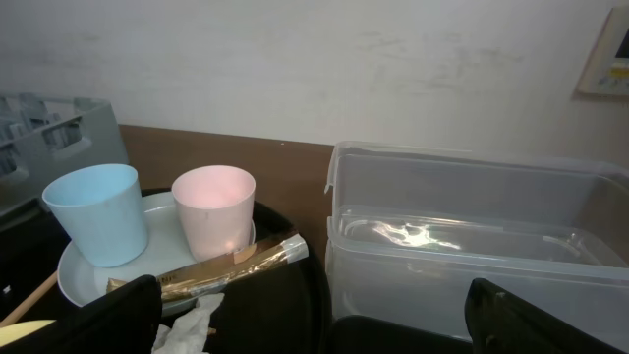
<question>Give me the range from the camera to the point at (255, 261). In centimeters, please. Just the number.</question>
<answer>28.9</answer>
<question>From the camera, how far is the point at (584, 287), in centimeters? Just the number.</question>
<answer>21.6</answer>
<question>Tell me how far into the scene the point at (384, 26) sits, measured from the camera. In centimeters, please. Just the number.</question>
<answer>51.7</answer>
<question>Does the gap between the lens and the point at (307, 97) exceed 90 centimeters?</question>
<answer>No.</answer>
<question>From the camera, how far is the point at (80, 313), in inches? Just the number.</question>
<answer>2.7</answer>
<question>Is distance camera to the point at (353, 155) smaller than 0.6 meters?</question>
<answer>Yes.</answer>
